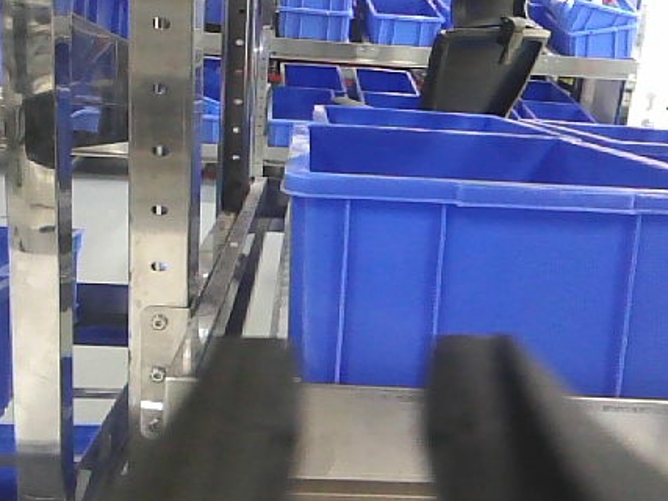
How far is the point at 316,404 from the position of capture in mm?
554

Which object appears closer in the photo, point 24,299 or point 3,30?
point 3,30

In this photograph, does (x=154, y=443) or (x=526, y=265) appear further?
(x=526, y=265)

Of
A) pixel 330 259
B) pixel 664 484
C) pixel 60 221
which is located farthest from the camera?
pixel 60 221

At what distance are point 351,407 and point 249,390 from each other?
46.5 centimetres

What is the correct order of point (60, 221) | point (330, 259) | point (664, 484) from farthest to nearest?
point (60, 221) → point (330, 259) → point (664, 484)

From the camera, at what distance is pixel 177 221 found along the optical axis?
63.8 centimetres

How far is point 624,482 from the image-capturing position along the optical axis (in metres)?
0.078

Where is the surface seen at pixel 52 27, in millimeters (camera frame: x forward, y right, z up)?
(554, -202, 161)

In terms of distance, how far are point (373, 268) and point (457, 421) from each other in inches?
17.37

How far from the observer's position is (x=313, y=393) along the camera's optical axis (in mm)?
552

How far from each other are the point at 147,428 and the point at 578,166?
557mm

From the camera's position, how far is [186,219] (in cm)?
63.8

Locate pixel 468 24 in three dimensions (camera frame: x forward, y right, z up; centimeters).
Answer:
(231.4, 41.3, 69.4)

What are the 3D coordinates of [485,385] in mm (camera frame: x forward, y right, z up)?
(104, 20, -18)

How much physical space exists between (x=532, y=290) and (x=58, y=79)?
38.0 centimetres

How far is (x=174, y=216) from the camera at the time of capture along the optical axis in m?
0.636

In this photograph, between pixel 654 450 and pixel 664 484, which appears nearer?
pixel 664 484

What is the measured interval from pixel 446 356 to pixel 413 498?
48.5cm

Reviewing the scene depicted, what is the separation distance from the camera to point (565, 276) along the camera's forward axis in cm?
55.2

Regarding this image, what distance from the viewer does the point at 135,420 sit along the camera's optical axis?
0.704 meters

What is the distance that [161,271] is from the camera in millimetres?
655
